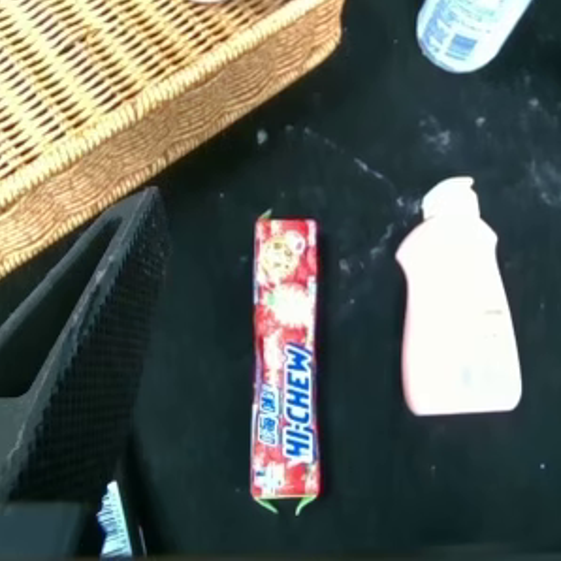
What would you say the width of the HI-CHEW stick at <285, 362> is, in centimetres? 2.7 cm
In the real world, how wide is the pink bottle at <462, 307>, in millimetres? 46 mm
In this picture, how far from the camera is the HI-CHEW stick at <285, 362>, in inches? 10.8 in
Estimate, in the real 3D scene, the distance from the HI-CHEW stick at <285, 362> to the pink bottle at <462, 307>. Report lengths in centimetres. 8.6 cm
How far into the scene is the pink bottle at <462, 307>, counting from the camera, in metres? 0.285 m
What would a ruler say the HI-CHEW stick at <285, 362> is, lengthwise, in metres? 0.126 m
